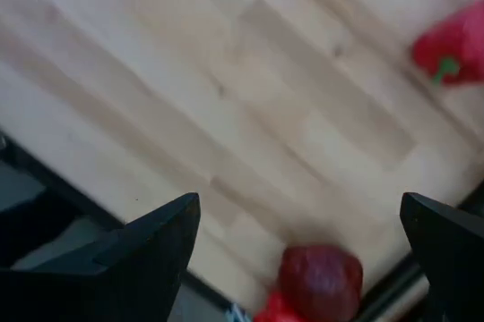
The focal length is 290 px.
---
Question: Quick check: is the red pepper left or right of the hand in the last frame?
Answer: right

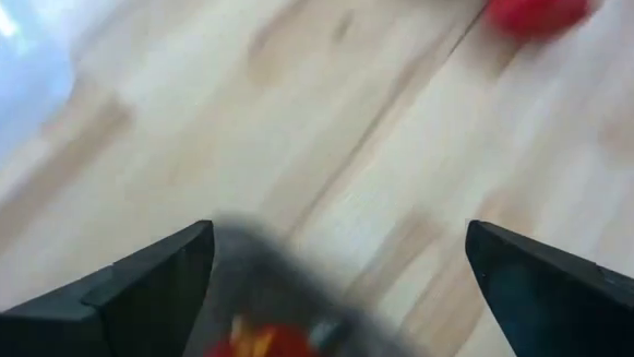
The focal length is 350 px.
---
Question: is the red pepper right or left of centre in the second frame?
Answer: right

